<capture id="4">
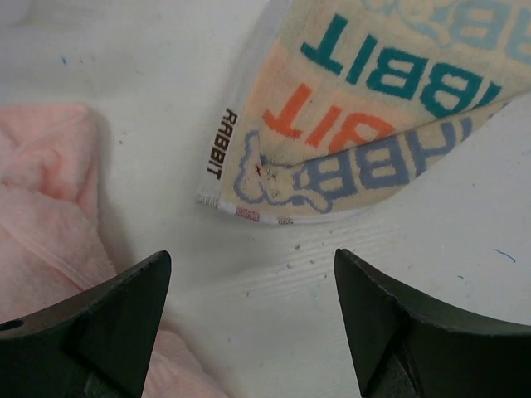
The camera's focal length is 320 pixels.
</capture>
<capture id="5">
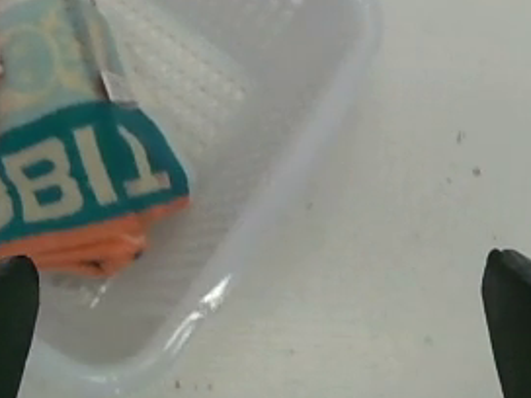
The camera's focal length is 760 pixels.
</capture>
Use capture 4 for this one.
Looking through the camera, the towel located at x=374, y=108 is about 236 mm away.
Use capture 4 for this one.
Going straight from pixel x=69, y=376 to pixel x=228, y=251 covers 163 mm.
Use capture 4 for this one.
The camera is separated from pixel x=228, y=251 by 234 mm.
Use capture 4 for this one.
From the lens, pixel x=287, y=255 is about 241 mm away.
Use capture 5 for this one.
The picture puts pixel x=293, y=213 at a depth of 479 mm.
